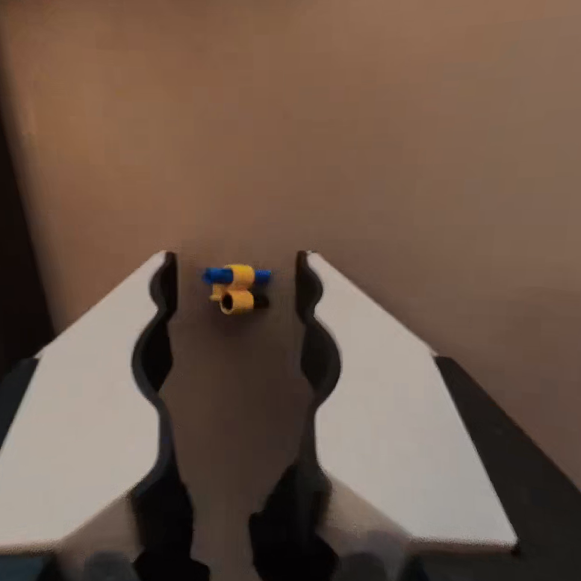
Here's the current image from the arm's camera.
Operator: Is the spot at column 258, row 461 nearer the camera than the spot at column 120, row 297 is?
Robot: no
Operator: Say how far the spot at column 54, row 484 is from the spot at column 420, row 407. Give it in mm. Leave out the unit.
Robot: 59
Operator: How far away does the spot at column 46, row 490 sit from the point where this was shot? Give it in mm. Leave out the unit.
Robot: 65
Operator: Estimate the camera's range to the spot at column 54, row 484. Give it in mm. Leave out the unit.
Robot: 66
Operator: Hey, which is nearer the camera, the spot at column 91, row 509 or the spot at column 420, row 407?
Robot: spot at column 91, row 509
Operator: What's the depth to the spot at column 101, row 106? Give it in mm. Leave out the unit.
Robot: 161
